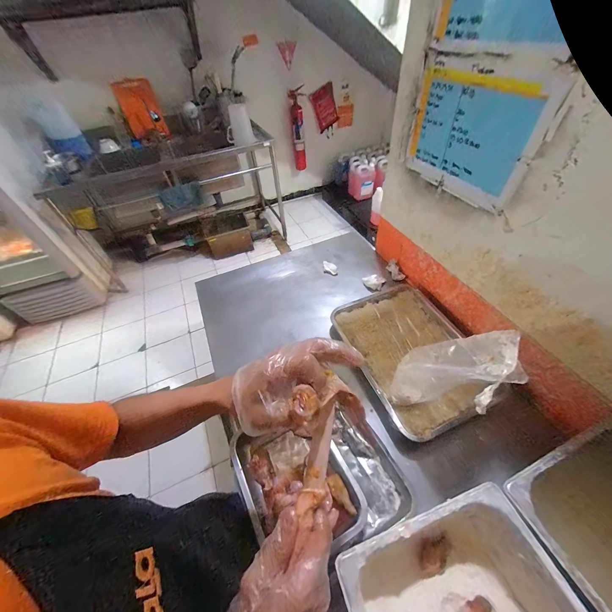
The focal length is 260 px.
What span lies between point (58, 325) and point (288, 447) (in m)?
2.269

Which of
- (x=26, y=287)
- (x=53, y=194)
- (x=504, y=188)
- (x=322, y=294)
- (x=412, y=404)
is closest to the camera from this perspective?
(x=504, y=188)

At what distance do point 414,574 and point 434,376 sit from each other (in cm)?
31.7

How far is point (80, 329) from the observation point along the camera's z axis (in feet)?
6.375

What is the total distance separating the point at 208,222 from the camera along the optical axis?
2.627 m

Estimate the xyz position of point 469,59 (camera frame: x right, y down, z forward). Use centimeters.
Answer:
(28.9, -43.8, 46.4)

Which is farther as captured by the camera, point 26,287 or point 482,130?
point 26,287

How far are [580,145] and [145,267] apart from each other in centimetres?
271.4

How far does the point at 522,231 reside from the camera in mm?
486

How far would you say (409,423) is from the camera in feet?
1.793

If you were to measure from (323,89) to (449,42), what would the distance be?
7.348 feet

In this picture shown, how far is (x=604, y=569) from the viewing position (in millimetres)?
410

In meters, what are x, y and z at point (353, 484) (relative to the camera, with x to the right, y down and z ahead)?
(0.091, 0.340, 0.498)

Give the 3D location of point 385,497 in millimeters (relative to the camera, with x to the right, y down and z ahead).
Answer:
(153, 367, 502)

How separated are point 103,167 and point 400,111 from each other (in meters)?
2.366

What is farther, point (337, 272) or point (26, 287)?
point (26, 287)

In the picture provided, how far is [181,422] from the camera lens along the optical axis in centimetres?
33.4

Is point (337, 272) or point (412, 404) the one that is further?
point (337, 272)

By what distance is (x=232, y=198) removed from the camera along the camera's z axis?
2.545 m

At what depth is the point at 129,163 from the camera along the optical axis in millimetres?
2029

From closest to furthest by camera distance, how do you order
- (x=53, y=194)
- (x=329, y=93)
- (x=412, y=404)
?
(x=412, y=404), (x=53, y=194), (x=329, y=93)

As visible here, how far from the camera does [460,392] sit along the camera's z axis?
0.616 metres

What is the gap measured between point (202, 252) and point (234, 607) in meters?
2.427
